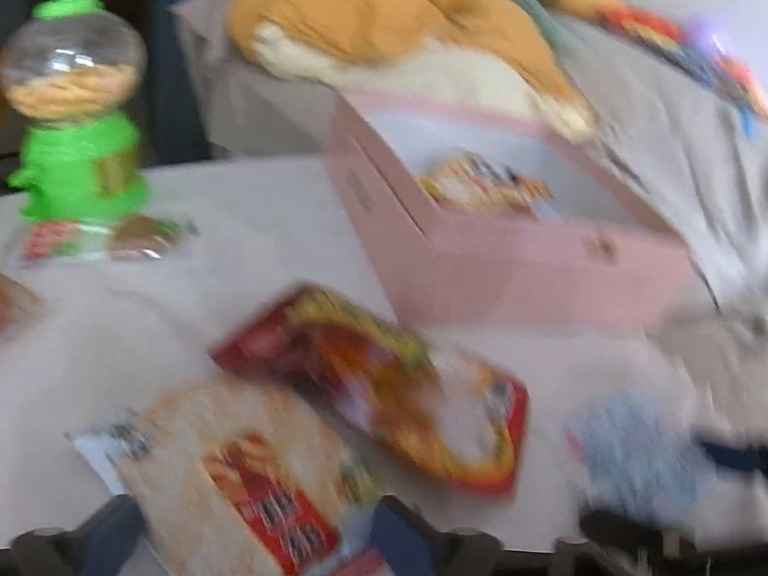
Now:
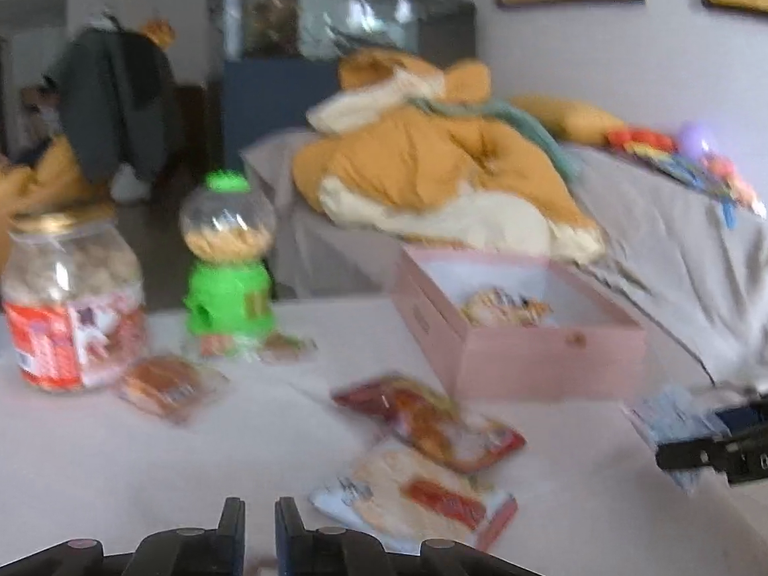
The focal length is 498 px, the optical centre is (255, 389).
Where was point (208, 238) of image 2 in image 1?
[34, 87]
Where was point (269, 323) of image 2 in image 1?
[133, 200]
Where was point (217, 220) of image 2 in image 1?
[47, 62]
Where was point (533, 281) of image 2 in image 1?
[523, 151]
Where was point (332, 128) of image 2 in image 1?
out of view
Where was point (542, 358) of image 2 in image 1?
[550, 271]
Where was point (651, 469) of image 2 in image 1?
[689, 463]
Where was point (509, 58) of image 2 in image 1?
out of view
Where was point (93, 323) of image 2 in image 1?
out of view
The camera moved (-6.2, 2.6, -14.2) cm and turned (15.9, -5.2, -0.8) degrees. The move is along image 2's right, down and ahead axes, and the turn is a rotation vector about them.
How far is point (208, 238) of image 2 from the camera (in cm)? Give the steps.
In image 1: (34, 87)
Lens distortion: too large to triangulate
Depth by eye ≈ 41.5 cm
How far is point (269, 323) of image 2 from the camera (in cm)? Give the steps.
In image 1: (133, 200)
Lens distortion: too large to triangulate
Depth by eye ≈ 47.1 cm
